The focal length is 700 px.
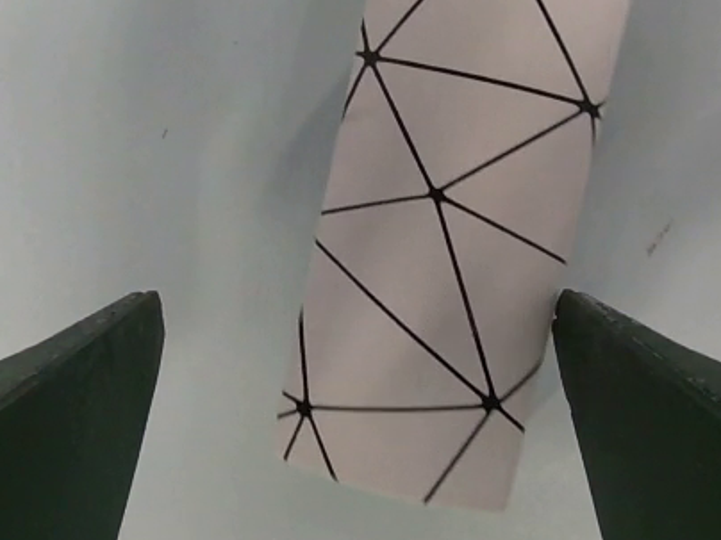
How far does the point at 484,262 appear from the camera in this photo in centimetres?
14.4

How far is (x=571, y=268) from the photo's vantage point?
6.86 inches

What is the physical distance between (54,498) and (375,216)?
0.079m

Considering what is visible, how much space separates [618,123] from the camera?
0.169 m

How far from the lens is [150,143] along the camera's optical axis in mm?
180

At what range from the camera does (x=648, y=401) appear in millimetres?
102

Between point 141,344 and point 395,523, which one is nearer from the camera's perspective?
point 141,344

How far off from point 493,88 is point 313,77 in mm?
53

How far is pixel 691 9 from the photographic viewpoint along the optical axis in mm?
165

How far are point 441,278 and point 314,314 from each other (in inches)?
1.11

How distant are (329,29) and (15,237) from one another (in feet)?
0.329

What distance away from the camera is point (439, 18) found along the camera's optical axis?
0.142m

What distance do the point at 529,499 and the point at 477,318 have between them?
6.4 cm

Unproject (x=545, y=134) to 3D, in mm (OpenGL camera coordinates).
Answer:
(38, 28, -141)

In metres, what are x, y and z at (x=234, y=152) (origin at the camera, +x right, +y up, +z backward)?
(-0.032, 0.030, -0.178)

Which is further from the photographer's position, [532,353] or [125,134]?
[125,134]

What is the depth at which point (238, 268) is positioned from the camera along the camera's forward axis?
0.181 metres

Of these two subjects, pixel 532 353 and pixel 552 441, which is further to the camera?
pixel 552 441

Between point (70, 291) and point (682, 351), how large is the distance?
0.490 ft

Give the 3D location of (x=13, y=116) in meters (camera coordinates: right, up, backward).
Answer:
(-0.092, 0.041, -0.182)

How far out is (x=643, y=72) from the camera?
16.8 centimetres
